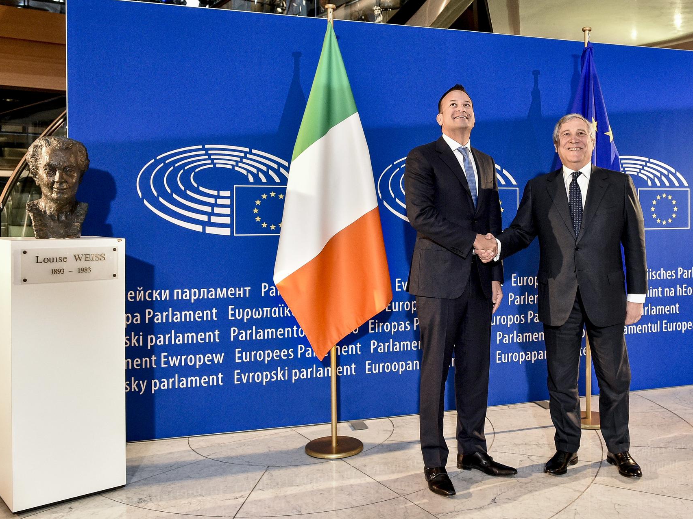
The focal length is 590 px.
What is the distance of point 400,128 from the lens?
11.5 ft

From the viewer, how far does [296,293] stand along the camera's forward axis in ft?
9.84

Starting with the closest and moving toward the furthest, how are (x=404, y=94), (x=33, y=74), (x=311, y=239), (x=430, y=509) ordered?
1. (x=430, y=509)
2. (x=311, y=239)
3. (x=404, y=94)
4. (x=33, y=74)

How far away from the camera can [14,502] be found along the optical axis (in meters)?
2.38

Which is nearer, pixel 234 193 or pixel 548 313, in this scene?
pixel 548 313

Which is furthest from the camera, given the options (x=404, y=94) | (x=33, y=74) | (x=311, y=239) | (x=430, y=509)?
(x=33, y=74)

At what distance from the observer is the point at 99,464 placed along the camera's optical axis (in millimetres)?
2558

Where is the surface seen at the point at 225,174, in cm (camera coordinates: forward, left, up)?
(327, 66, 47)

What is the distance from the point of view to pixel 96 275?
2549mm

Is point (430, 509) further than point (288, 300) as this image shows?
No

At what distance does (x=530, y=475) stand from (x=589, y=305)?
0.82 m

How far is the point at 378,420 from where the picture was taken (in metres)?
3.53

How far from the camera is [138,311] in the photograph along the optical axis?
3.17 metres

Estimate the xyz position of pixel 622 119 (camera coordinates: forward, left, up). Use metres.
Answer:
(3.90, -1.84, 0.94)

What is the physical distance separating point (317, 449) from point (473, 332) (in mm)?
1043

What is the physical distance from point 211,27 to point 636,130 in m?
2.80

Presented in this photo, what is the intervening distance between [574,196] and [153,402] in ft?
7.86

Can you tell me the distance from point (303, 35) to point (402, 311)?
5.58 ft

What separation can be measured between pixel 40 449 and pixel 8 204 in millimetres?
3117

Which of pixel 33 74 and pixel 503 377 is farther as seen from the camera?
pixel 33 74

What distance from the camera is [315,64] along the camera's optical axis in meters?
3.38

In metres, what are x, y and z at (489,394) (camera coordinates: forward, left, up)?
(3.69, -0.90, -0.85)

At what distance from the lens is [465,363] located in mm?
2656
